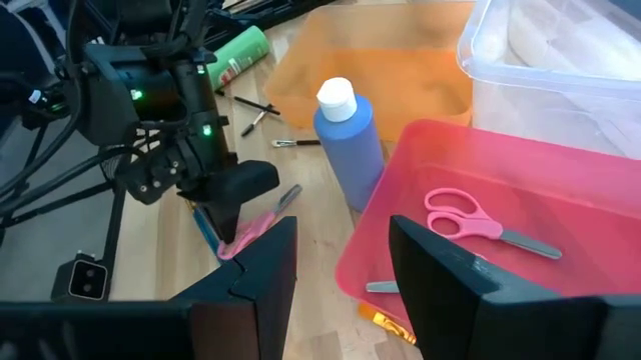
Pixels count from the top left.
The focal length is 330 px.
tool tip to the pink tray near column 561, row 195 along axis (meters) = 0.19
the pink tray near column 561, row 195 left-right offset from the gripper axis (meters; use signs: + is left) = -0.22
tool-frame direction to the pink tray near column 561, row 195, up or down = down
